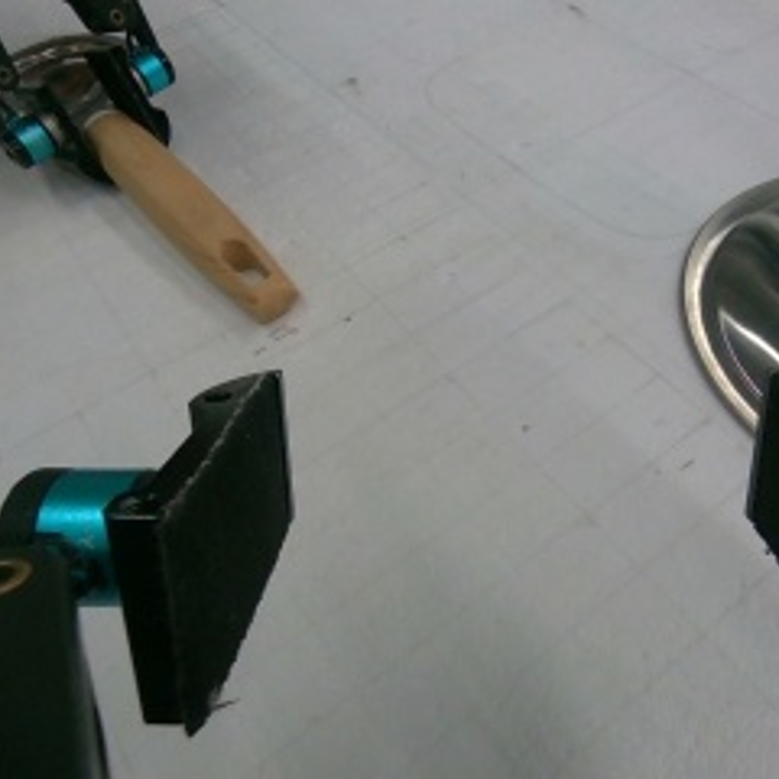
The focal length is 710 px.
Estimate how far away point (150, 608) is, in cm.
6.9
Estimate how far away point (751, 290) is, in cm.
21.7
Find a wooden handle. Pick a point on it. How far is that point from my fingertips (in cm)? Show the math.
Where the fingertips would meet: pixel (501, 443), depth ~ 11.2 cm
Wooden handle: pixel (183, 206), depth ~ 23.6 cm
Ahead = object depth - fingertip depth = 23.6 - 11.2 = 12.4 cm
Right of the fingertips ~ -9.7 cm
Down from the fingertips ~ -7.1 cm
Distance = sqrt(ahead**2 + right**2 + down**2) = sqrt(12.4**2 + (-9.7)**2 + (-7.1)**2) = 17.3 cm
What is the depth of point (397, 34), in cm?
33.2
